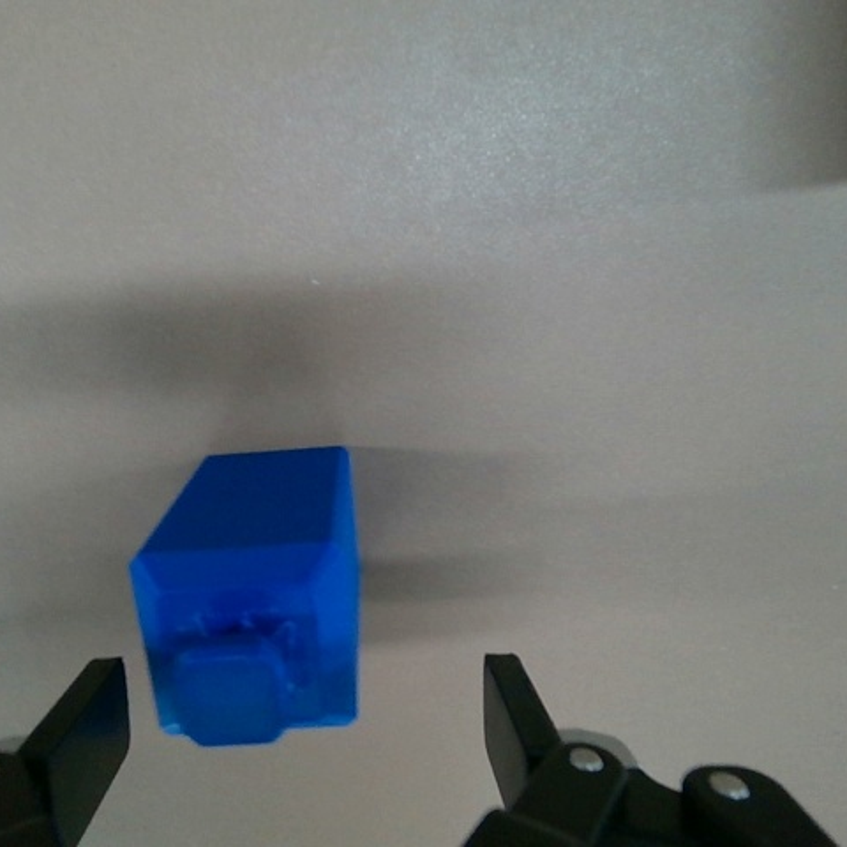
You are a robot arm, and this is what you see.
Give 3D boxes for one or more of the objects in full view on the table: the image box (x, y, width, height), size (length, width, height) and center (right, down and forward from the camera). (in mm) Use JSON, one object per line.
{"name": "blue plastic block", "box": [131, 446, 227, 300], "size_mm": [45, 42, 79], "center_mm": [-39, 37, 168]}

